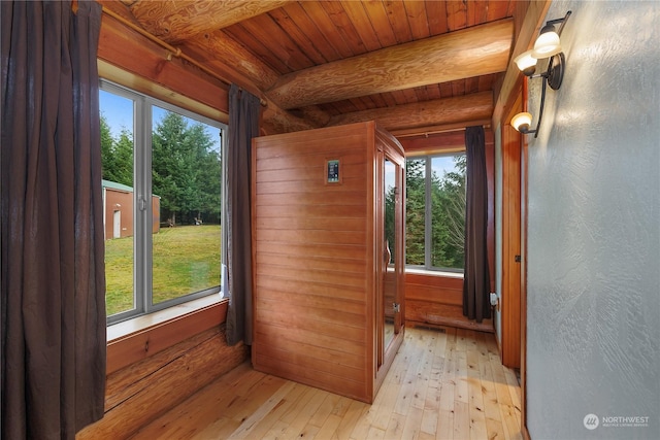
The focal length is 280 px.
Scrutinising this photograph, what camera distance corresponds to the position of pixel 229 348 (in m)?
2.38

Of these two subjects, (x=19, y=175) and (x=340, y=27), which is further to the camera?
(x=340, y=27)

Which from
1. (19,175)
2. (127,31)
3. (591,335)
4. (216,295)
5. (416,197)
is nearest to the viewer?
(591,335)

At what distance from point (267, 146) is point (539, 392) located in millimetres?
2318

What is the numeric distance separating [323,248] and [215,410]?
1332 mm

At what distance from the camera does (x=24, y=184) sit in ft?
3.86

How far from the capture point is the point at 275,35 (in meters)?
2.13

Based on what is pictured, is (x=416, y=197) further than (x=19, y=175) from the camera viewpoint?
Yes

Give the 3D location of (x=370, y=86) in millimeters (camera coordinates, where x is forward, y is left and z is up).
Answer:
(2436, -358, 1179)

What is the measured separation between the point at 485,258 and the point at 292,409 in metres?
2.49

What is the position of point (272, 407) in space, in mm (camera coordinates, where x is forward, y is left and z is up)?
(1928, 399, -1307)

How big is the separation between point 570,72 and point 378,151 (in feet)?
3.91

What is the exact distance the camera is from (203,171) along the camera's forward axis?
231cm

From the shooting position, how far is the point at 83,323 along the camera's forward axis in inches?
53.5

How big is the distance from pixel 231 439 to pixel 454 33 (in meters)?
3.13

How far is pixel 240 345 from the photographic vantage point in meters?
2.48

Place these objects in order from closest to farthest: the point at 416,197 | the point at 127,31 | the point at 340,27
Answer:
the point at 127,31 → the point at 340,27 → the point at 416,197

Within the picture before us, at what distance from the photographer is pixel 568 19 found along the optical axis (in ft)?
3.24

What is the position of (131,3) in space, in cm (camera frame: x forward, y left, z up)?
(161, 116, 126)

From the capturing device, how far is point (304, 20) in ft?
6.41

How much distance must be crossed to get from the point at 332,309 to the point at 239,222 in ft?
3.41

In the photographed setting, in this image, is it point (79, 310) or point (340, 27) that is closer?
point (79, 310)

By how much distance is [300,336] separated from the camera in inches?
86.1
